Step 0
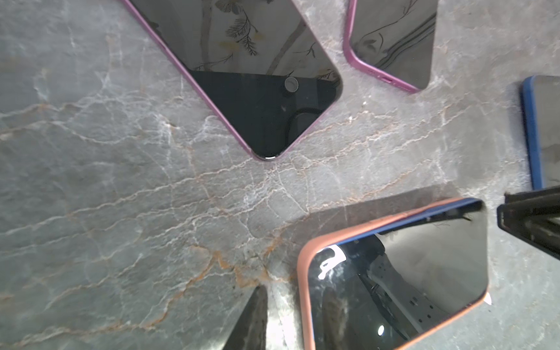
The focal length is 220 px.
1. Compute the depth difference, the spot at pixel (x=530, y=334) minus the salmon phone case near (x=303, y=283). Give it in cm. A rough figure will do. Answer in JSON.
{"value_cm": 7}
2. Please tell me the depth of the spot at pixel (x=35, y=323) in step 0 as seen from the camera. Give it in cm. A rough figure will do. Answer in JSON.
{"value_cm": 9}
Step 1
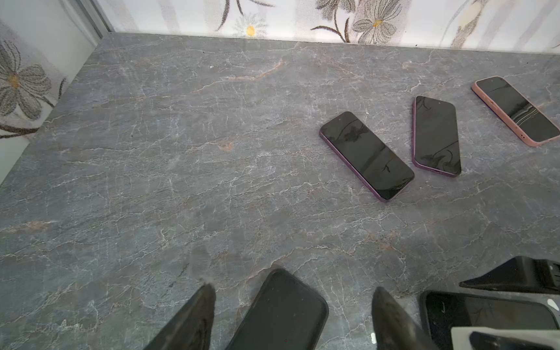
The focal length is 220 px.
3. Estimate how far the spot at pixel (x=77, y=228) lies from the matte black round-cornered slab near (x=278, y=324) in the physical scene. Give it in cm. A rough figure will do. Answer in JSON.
{"value_cm": 26}
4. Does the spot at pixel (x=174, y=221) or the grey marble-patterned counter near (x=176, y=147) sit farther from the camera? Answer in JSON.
{"value": "grey marble-patterned counter near (x=176, y=147)"}
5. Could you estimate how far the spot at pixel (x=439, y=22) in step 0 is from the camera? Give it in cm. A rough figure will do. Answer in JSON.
{"value_cm": 17}
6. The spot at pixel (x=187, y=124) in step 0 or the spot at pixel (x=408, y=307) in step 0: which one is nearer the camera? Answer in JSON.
{"value": "spot at pixel (x=187, y=124) in step 0"}
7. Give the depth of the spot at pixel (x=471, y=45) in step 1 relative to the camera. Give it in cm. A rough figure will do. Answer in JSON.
{"value_cm": 50}
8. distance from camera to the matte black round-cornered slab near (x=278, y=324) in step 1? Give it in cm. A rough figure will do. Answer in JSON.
{"value_cm": 23}
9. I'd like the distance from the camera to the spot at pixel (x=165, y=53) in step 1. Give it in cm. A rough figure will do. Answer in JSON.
{"value_cm": 44}
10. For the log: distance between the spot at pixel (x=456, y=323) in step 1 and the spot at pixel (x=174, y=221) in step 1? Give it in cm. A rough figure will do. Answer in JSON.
{"value_cm": 34}
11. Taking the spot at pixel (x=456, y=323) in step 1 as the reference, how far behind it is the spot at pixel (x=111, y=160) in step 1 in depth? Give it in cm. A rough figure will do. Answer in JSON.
{"value_cm": 10}
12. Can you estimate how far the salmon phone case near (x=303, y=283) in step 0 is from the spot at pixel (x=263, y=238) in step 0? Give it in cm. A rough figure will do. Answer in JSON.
{"value_cm": 3}
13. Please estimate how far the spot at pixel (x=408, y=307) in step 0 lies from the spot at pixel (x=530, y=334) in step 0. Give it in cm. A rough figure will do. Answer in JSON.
{"value_cm": 17}
